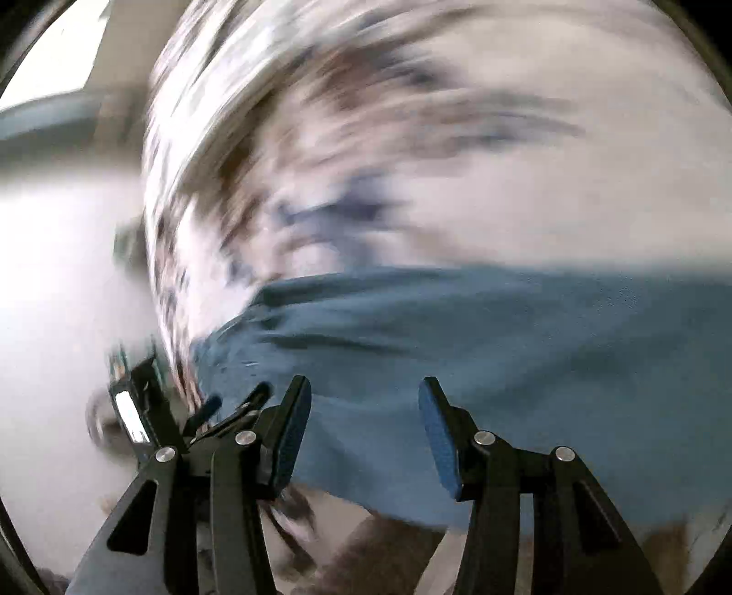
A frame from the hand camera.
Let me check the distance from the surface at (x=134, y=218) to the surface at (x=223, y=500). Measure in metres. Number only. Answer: 2.283
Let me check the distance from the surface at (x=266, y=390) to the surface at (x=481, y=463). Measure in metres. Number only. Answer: 0.278
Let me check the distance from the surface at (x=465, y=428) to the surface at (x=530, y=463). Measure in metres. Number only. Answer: 0.026
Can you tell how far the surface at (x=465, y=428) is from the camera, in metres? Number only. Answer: 0.083
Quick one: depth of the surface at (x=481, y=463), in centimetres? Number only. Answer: 6.8
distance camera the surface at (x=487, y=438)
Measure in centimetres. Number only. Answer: 7.4
